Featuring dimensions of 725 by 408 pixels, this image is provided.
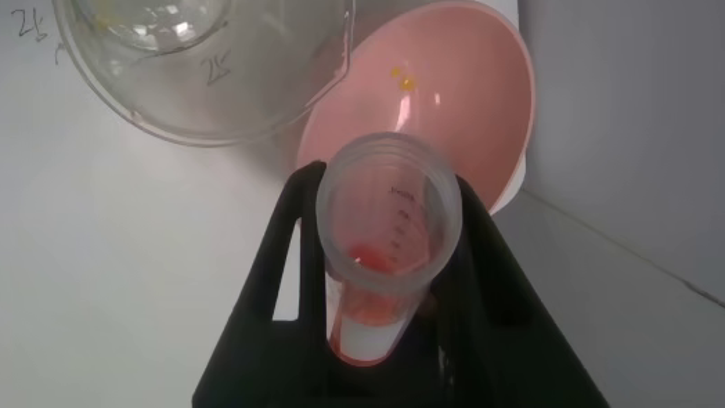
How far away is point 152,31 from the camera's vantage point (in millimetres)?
199

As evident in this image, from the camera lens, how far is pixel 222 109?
236mm

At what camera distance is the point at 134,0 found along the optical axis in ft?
0.621

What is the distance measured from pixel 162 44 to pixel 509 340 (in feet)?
0.655

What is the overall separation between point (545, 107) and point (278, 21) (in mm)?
227

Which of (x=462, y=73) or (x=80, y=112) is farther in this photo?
(x=462, y=73)

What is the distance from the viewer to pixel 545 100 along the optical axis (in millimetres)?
353

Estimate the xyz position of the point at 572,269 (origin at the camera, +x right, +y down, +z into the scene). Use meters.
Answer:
(0.209, 0.065, 0.461)

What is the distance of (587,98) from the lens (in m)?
0.319

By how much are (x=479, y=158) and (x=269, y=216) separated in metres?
0.138

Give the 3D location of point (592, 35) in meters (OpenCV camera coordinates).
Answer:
(0.143, -0.105, 0.286)

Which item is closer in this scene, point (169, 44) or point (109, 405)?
point (169, 44)

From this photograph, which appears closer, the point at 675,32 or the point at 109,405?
the point at 675,32

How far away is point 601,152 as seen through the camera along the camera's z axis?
1.108 feet

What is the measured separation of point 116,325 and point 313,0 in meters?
0.220

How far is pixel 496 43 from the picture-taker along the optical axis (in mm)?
236

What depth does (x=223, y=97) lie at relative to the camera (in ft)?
0.765
